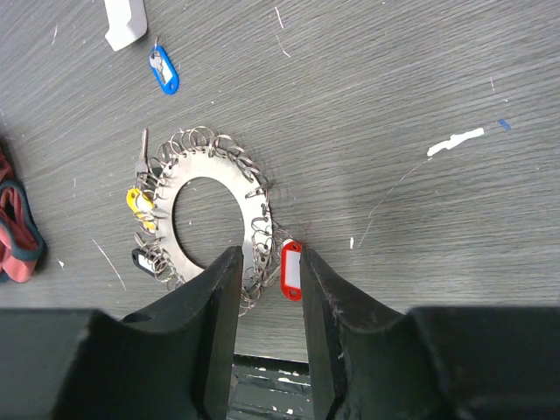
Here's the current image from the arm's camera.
<question>In the camera image, which way does the gripper travel when it goes straight from the red tag seen at [290, 283] over to the yellow tag seen at [138, 203]: left or right?</question>
<answer>left</answer>
<question>Camera's view: is leftward or rightward the way to push the blue tag seen at [166, 74] so it ends up touching the red tag seen at [290, 283]?</question>
<answer>rightward</answer>
